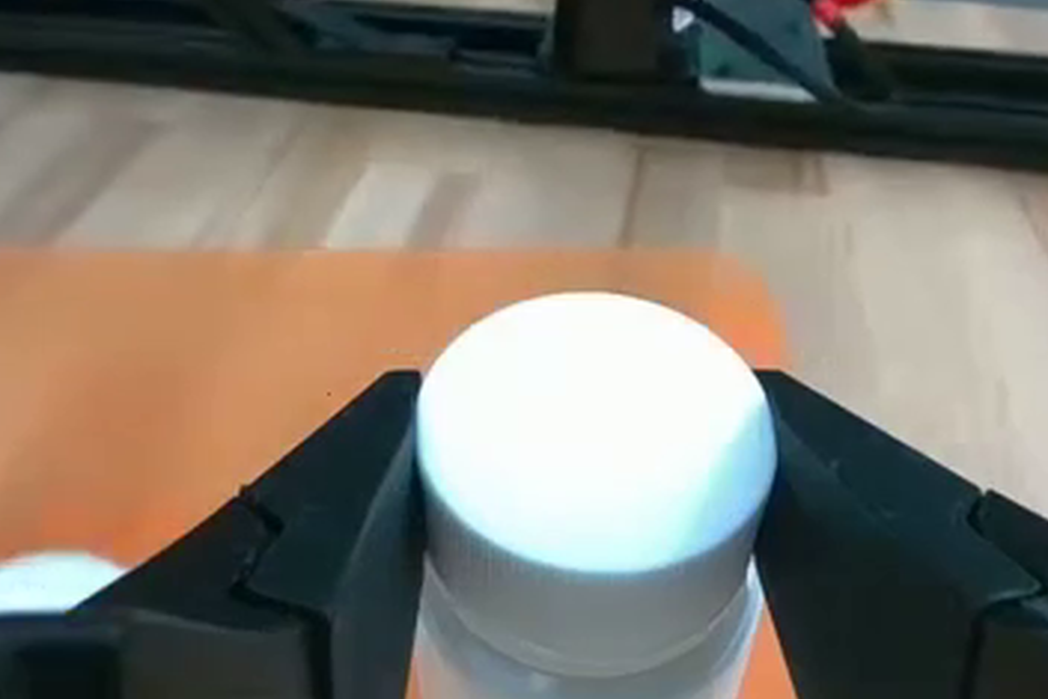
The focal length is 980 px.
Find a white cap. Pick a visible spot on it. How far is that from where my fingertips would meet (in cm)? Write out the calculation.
Where the fingertips would meet: at (604, 424), depth ≈ 10.9 cm
White cap: at (593, 408), depth ≈ 10.8 cm
Ahead = object depth − fingertip depth = 10.8 − 10.9 = -0.1 cm
Right of the fingertips ≈ -0.1 cm
Down from the fingertips ≈ -0.2 cm
Distance = √(ahead² + right² + down²) = √((-0.1)² + (-0.1)² + (-0.2)²) = 0.2 cm
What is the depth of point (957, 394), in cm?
26.6
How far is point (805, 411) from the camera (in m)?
0.094
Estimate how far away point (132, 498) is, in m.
0.232
